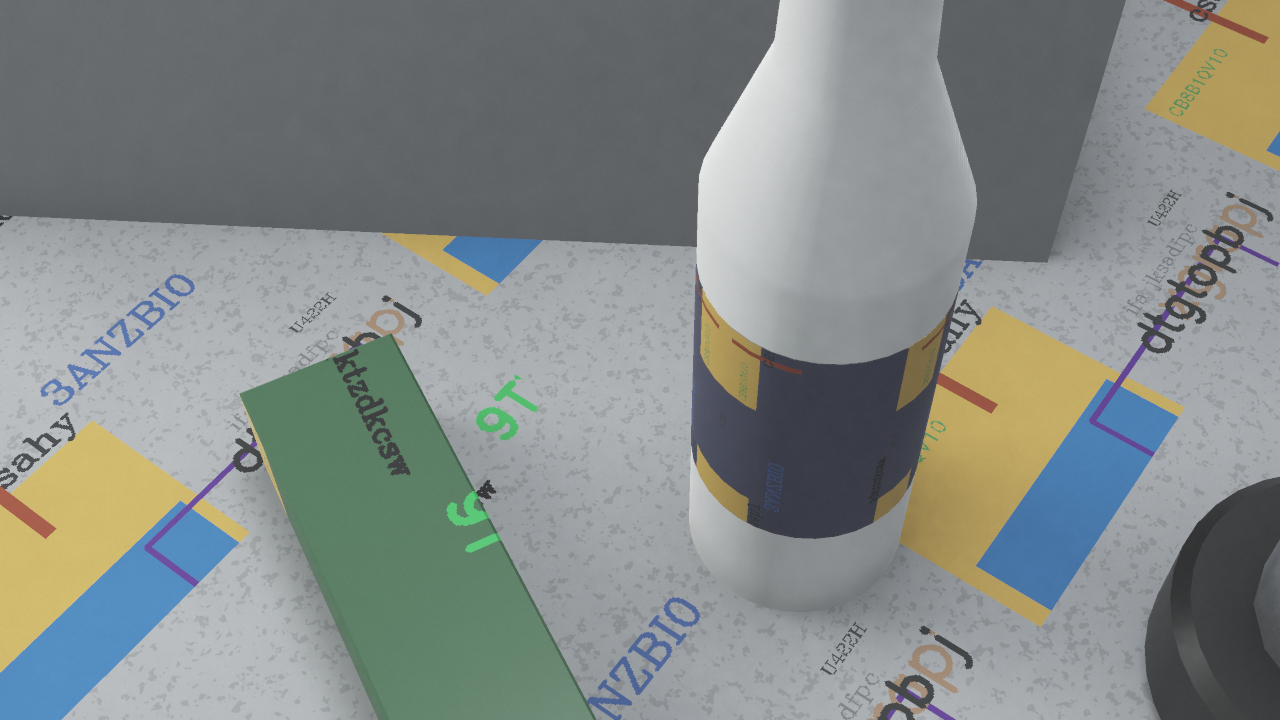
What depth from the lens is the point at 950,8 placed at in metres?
0.44

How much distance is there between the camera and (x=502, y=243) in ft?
1.73

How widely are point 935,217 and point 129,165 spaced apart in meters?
0.28

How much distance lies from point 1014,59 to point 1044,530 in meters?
0.13

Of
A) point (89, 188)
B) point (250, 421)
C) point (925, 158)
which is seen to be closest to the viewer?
point (925, 158)

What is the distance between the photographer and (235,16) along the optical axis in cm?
45.9

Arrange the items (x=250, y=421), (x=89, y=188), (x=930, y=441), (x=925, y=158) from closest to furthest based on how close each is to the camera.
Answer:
(x=925, y=158) < (x=250, y=421) < (x=930, y=441) < (x=89, y=188)

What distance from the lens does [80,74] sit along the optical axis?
0.48 meters

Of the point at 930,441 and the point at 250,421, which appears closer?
the point at 250,421

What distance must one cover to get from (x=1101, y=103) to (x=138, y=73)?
0.32m

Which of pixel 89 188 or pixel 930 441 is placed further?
pixel 89 188

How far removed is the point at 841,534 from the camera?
0.42m

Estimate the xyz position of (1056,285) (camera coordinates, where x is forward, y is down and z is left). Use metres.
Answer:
(0.515, -0.023, -0.130)

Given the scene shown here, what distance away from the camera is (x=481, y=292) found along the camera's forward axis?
1.692ft

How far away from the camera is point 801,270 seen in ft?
1.10

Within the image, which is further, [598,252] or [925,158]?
[598,252]

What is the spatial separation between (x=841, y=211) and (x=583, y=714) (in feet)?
0.46

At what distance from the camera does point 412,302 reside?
0.51 m

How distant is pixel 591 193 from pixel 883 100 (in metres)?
0.21

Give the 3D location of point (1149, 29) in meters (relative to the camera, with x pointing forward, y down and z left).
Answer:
(0.583, -0.117, -0.181)

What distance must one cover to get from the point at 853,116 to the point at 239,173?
0.846 feet

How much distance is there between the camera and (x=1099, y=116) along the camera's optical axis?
1.832 ft

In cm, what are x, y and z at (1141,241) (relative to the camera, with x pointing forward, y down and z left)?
(52.6, -3.8, -16.0)
